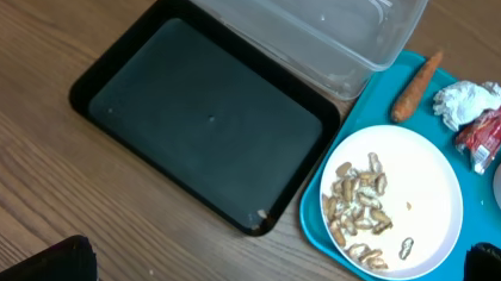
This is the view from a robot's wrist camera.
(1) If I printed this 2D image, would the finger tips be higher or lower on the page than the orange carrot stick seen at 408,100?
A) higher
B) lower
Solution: B) lower
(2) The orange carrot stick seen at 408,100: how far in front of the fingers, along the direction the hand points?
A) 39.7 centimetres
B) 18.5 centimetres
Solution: A) 39.7 centimetres
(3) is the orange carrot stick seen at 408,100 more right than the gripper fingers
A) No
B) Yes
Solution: B) Yes
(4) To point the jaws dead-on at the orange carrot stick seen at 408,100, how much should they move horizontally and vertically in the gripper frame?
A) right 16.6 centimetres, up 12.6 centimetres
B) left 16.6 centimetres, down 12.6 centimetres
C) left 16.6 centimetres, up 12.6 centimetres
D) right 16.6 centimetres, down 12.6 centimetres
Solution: D) right 16.6 centimetres, down 12.6 centimetres
